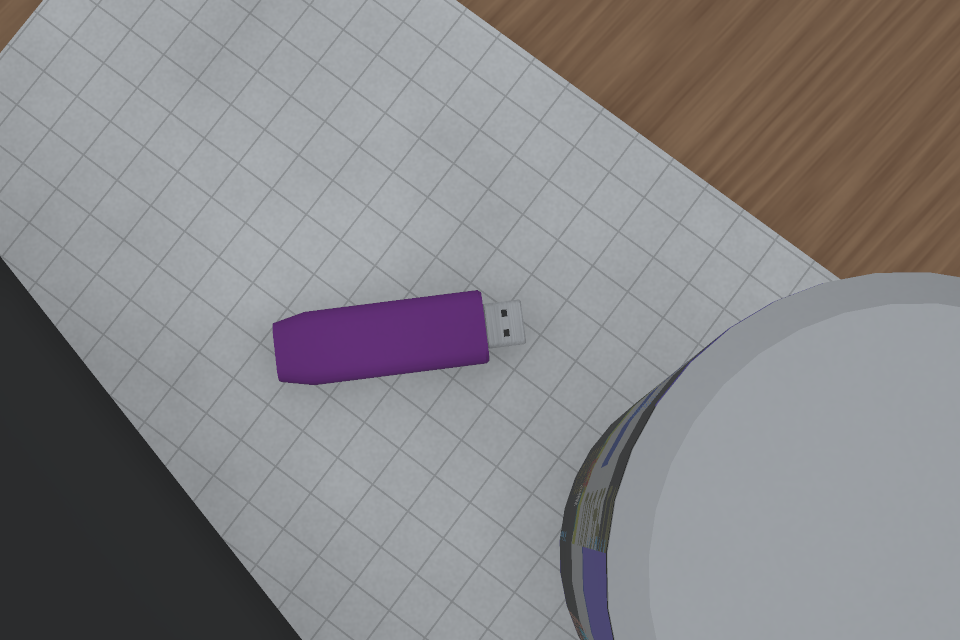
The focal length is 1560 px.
From the viewpoint of this photo, the plug at (x=394, y=337) is 28.1 centimetres away.
The estimated depth of pixel (x=905, y=14) from the camera is 29.8 centimetres.
Behind pixel (x=952, y=406), at a greater camera distance, sits pixel (x=282, y=413), by 12.3 centimetres.
Pixel (x=903, y=262) appears at a camera distance of 29.2 centimetres.
The distance separating the plug at (x=394, y=337) and pixel (x=939, y=563) is roughly 13.6 centimetres.
Pixel (x=511, y=314) is at a depth of 28.4 centimetres.
From the viewpoint of this photo, pixel (x=939, y=563) is 16.2 centimetres away.
The 3D distance between pixel (x=511, y=314) and pixel (x=334, y=350) comes to 3.3 centimetres.
